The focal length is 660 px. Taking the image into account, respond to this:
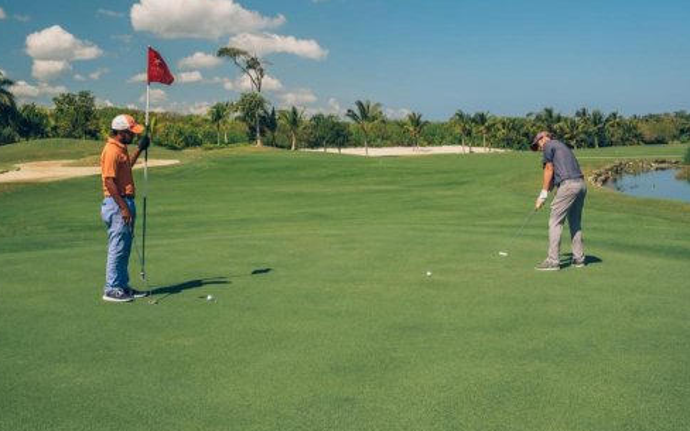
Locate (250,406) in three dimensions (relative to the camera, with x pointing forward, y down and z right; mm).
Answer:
(5777, 1660, -820)

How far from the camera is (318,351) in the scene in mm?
7245

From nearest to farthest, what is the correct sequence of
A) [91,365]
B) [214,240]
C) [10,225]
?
[91,365], [214,240], [10,225]

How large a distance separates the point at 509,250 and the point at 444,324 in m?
6.54

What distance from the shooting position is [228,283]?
11.0 metres

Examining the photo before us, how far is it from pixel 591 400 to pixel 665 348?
1.96 m

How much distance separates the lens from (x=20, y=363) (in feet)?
22.6

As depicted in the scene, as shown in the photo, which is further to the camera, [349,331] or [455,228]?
[455,228]

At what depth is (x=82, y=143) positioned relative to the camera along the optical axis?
63.7 metres

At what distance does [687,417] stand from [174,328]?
221 inches

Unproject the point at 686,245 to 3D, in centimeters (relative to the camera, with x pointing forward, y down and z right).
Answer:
(1621, 71, 815)

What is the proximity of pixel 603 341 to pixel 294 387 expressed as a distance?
12.1 ft

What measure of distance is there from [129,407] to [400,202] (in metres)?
26.6

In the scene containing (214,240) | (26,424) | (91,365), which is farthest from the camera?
(214,240)

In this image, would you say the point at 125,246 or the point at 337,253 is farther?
the point at 337,253

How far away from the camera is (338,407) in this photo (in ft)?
19.0

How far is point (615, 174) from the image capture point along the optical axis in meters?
63.6

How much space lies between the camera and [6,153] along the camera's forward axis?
190ft

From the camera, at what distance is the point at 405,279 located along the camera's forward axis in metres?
11.2

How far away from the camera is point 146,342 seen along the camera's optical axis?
765 centimetres

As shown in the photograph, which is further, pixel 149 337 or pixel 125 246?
pixel 125 246

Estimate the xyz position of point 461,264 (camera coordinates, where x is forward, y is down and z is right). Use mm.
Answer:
(12550, 926, 2179)

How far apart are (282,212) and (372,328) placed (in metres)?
20.2
